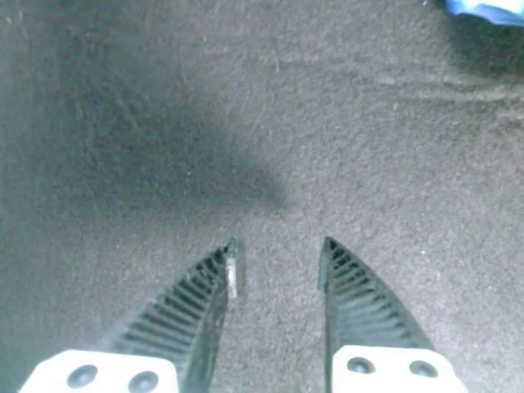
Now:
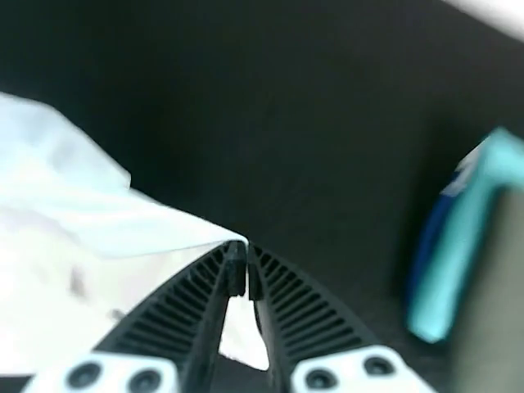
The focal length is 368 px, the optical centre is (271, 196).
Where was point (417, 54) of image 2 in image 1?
out of view
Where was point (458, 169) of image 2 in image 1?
out of view
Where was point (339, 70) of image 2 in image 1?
out of view
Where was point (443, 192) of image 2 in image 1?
out of view
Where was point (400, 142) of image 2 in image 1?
out of view
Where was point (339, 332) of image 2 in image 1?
on the gripper
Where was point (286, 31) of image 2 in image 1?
out of view
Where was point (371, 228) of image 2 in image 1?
out of view
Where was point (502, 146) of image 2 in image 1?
out of view
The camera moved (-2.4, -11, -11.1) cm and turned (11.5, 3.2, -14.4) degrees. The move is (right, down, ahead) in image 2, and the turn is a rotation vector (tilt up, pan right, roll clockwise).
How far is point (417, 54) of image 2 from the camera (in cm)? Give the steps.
In image 1: out of view, so can't triangulate
Estimated depth ≈ 29.3 cm
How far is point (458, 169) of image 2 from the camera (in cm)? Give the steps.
In image 1: out of view, so can't triangulate
Estimated depth ≈ 28.1 cm
